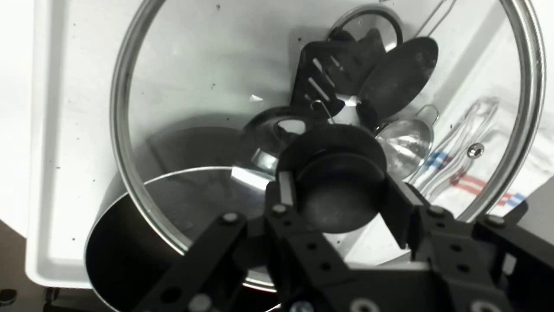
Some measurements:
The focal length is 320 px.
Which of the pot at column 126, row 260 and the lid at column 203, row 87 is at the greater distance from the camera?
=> The pot.
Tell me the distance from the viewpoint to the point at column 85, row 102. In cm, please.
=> Roughly 33.1cm.
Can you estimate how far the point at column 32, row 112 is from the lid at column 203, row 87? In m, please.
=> Roughly 0.173m.
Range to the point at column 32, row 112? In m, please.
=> Roughly 0.323m.
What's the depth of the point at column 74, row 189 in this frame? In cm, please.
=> Roughly 38.3cm.
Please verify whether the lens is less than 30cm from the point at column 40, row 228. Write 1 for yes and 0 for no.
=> 0
